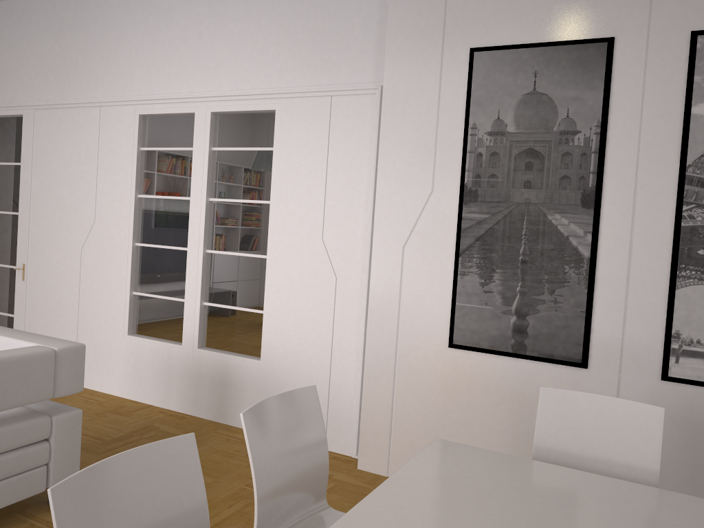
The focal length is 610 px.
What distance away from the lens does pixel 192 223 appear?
15.7 ft

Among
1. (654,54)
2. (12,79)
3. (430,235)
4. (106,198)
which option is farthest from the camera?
(12,79)

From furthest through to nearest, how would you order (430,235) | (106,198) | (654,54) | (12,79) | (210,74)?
(12,79) > (106,198) > (210,74) > (430,235) > (654,54)

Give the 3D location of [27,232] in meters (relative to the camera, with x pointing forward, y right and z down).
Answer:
(5.68, -3.02, -0.17)

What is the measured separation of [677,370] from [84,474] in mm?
2814

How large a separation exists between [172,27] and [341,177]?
78.3 inches

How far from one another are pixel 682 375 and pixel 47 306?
16.8 ft

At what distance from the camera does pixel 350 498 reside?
3507mm

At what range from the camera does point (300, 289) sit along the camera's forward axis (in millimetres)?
4335

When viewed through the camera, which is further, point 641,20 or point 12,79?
point 12,79

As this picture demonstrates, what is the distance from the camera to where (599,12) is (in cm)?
327

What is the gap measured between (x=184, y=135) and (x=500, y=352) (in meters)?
2.99

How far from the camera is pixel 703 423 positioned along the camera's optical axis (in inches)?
121

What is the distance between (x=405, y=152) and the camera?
3785 millimetres

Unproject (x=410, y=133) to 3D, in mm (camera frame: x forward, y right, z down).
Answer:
(3771, 359, -727)

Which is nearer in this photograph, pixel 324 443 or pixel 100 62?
pixel 324 443

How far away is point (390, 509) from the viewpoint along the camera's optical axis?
1825 millimetres

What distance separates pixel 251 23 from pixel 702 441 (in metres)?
3.92

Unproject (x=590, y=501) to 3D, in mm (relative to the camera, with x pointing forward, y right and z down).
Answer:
(1976, 772, 811)

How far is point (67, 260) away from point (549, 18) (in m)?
4.41

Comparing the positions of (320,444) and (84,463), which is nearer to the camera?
(320,444)

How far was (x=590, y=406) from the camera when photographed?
252 centimetres

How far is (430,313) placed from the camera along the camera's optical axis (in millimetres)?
3716
